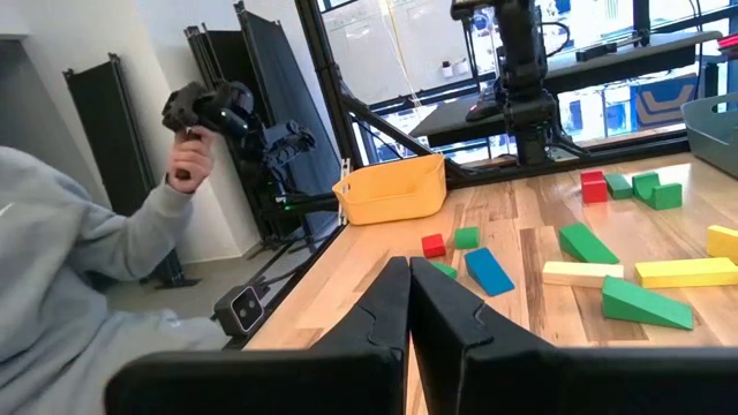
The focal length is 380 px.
<question>When adding a border on one side to centre the green block at (631, 303), which side is left without a border, left or right?</question>
<answer>left</answer>
<question>If this photo were flipped top to bottom, which half would the green block at (631, 303) appear in, right or left?</question>
<answer>right</answer>
<question>If the yellow bar block at (713, 271) were pushed to the right in the image, would it end up nearer the photo's centre?</question>
<answer>no</answer>
